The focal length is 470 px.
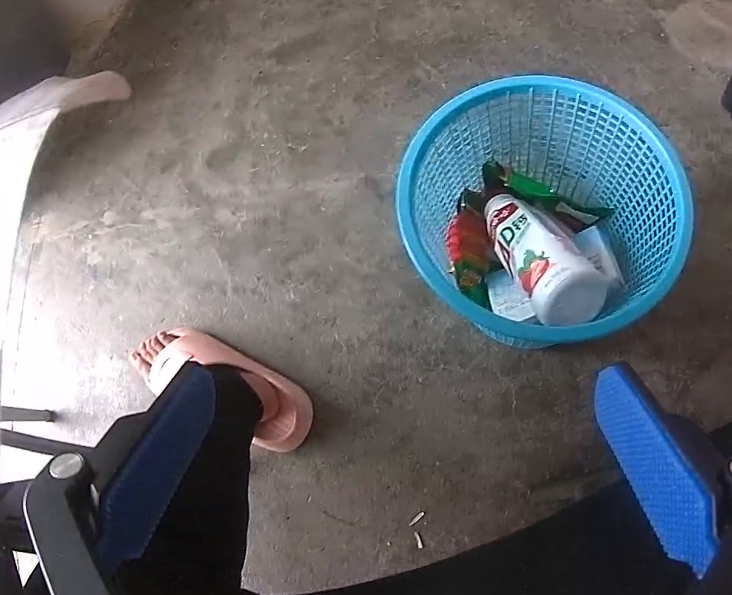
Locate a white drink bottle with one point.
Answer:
[542, 261]

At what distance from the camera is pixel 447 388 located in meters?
0.55

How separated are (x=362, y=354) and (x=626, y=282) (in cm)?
32.2

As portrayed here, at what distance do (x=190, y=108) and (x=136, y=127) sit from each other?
0.13 metres

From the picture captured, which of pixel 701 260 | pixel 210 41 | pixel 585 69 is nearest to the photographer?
pixel 701 260

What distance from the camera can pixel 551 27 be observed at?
2.245ft

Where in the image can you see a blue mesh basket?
(653, 169)

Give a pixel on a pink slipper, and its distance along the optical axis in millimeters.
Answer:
(293,415), 550 millimeters

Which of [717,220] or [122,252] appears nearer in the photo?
[717,220]

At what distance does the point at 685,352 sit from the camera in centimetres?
48.8

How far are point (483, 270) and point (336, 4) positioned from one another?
26.23 inches

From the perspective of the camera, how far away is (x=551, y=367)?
1.736ft

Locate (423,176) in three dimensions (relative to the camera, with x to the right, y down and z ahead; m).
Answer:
(0.053, -0.110, 0.420)

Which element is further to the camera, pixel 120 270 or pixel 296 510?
pixel 120 270

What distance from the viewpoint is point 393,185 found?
652 millimetres

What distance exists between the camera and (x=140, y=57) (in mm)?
919

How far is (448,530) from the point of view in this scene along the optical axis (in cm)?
49.9

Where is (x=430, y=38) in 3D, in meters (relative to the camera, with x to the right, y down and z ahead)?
(0.108, -0.449, 0.730)

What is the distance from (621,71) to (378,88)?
1.350ft

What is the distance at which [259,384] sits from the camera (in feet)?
1.84
